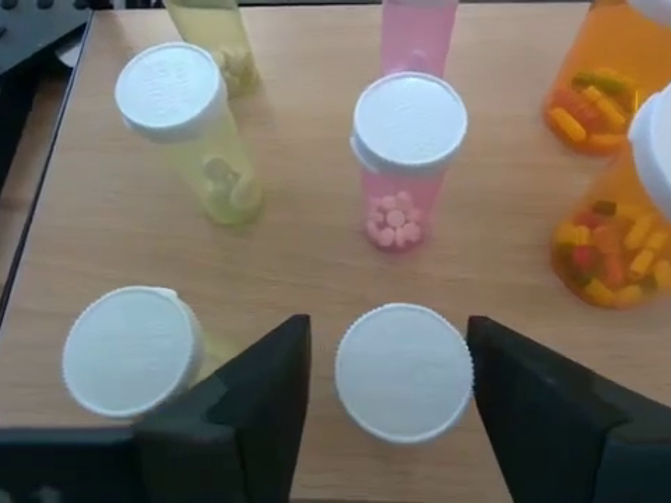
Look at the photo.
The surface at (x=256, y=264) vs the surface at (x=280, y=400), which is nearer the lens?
The surface at (x=280, y=400)
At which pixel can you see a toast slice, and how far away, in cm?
I don't see a toast slice.
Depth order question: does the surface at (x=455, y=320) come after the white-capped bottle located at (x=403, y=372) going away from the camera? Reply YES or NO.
YES
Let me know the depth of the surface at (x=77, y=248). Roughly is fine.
About 17 centimetres
